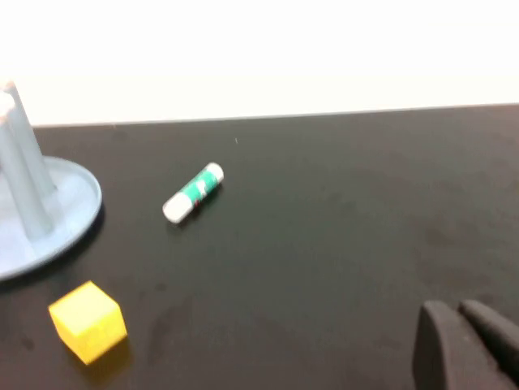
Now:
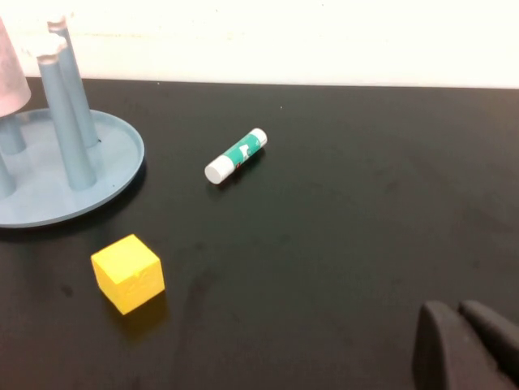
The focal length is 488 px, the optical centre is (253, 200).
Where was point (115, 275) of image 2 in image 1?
[74, 327]
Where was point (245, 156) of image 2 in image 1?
[202, 193]
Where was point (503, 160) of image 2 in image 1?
[447, 178]
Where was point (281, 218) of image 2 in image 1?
[240, 252]
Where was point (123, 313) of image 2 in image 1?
[86, 363]
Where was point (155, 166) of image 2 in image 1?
[113, 208]
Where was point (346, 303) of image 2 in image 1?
[306, 331]
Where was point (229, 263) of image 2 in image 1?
[190, 301]
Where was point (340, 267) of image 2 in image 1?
[299, 296]
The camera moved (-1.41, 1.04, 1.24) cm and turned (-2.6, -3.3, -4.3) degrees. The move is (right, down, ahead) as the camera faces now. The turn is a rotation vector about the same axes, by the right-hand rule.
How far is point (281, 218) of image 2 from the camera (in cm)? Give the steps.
Same point in image 1: (240, 252)
Lens distortion: small
Without the rotation = (240, 252) rotated by (2.6, 3.3, 4.3) degrees = (265, 230)
Parallax in x = 265 − 281 = -16 px
Pixels from centre = 265 − 253 = 12 px
Depth = (focal length × move right − pixels from centre × move ahead) ÷ parallax = (488 × (-1.41) − 12 × 1.24) ÷ (-16) = (-688.08 − 14.88) ÷ (-16) = -702.96 ÷ (-16) = 43.9 cm
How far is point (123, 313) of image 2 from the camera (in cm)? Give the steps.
Same point in image 1: (86, 363)
Lens distortion: small
Without the rotation = (86, 363) rotated by (2.6, 3.3, 4.3) degrees = (108, 325)
Parallax in x = 108 − 123 = -15 px
Pixels from centre = 108 − 253 = -145 px
Depth = (focal length × move right − pixels from centre × move ahead) ÷ parallax = (488 × (-1.41) − (-145) × 1.24) ÷ (-15) = (-688.08 − (-179.8)) ÷ (-15) = -508.28 ÷ (-15) = 33.9 cm
